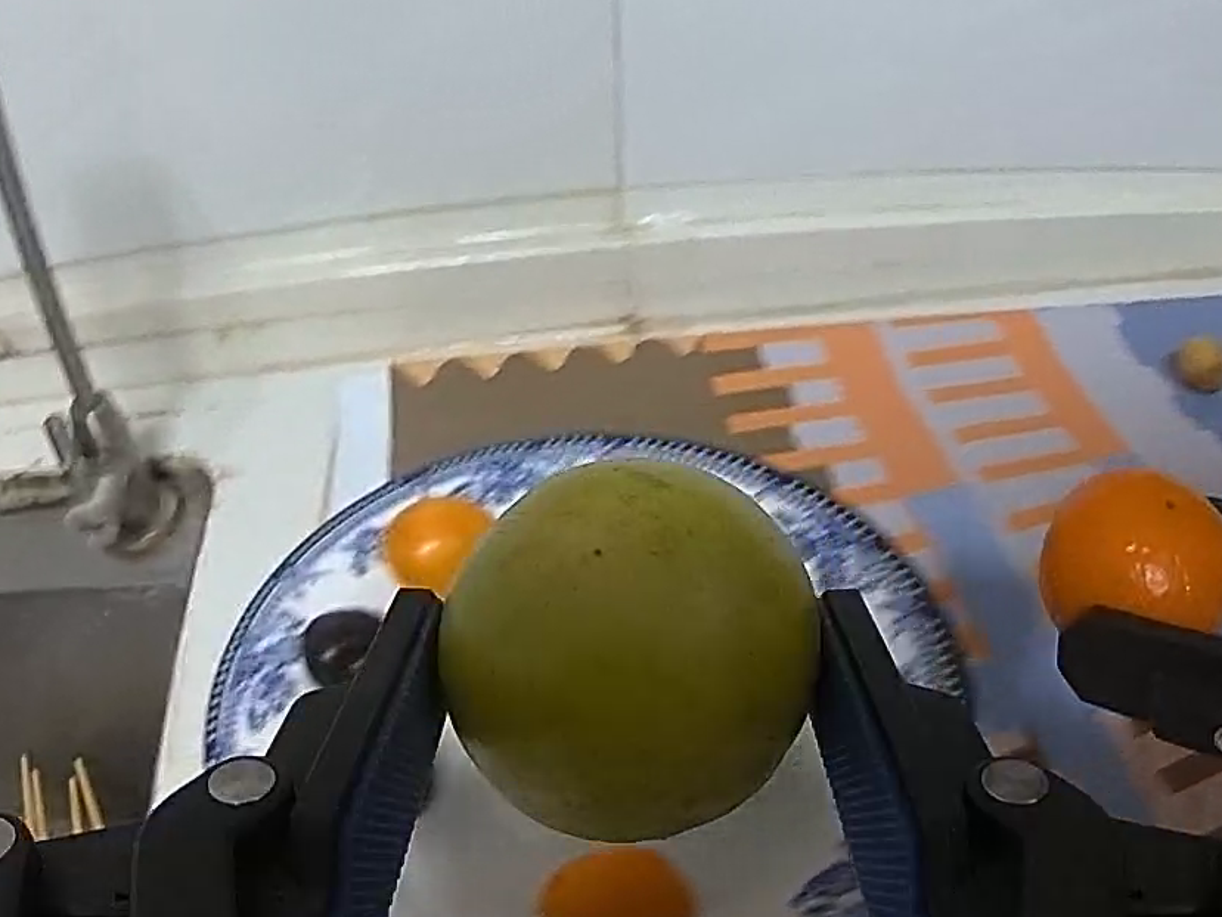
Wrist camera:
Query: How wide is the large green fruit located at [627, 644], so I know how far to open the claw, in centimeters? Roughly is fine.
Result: 4
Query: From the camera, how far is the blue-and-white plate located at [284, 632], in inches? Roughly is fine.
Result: 10
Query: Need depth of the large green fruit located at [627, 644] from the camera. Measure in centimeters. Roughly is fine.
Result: 9
